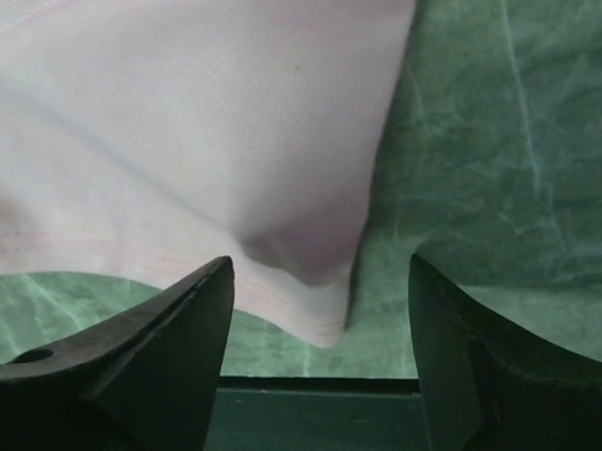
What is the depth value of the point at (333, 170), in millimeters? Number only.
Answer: 130
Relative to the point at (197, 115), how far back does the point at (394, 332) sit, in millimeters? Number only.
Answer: 42
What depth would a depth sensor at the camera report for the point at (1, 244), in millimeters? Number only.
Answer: 179
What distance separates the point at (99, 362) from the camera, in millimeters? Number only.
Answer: 73
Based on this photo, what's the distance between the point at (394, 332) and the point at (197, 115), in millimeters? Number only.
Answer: 98
